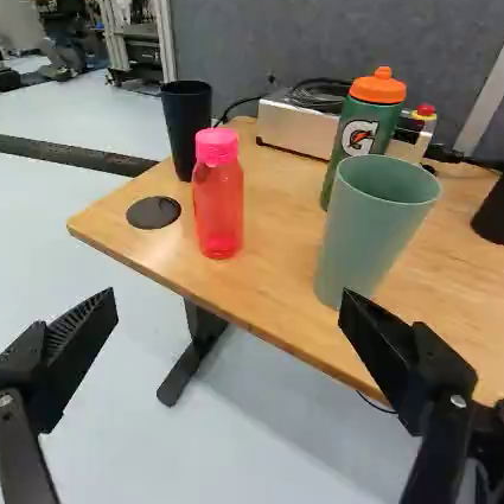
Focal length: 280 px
the pink bottle near x=216, y=177 to the green bottle near x=375, y=100 dist (cm)	22.8
the pink bottle near x=216, y=177-the green cup near x=362, y=208 closer to camera	green cup
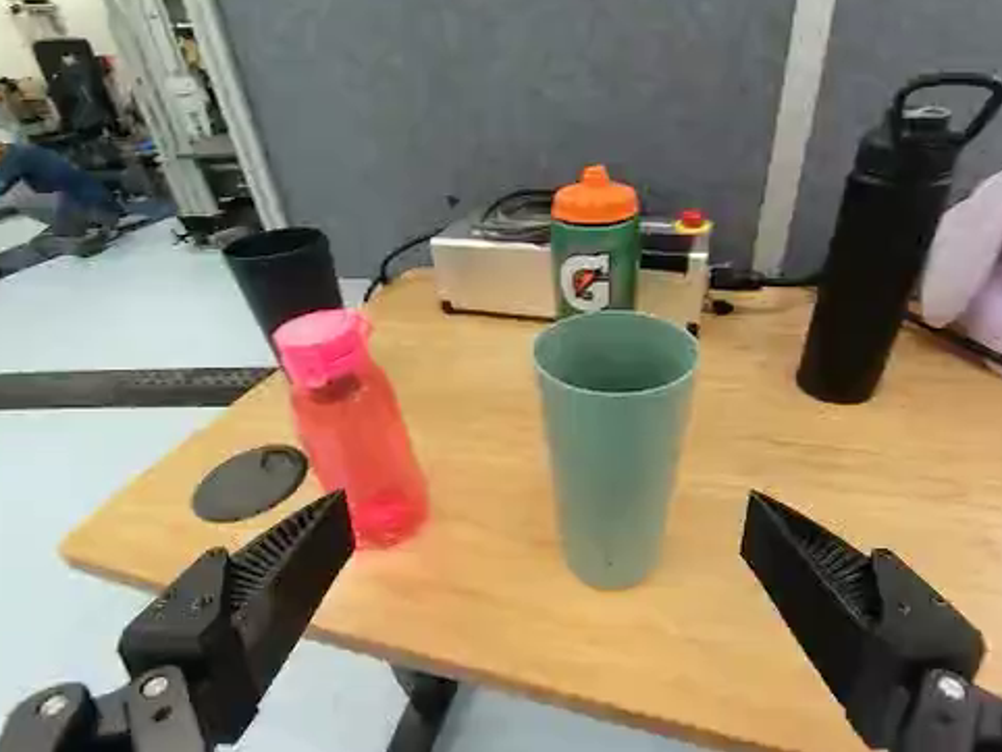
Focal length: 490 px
the green cup near x=616, y=368 to the pink bottle near x=348, y=412 dist (cm)	16.7
the green cup near x=616, y=368-the black cup near x=283, y=266 closer to camera	green cup
